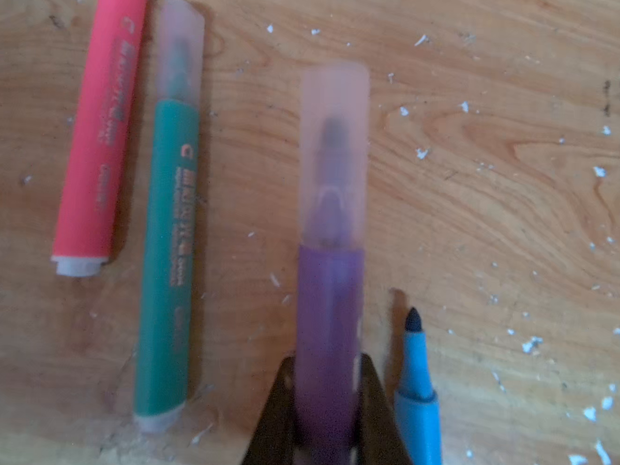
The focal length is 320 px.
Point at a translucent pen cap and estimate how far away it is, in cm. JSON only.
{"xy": [181, 41], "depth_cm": 11.3}
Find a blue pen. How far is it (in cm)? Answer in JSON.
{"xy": [415, 394], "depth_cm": 10.6}
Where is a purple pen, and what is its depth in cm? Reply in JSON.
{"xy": [340, 355], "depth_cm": 7.2}
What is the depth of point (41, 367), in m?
0.106
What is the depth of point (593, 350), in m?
0.125
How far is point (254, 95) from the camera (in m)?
0.126
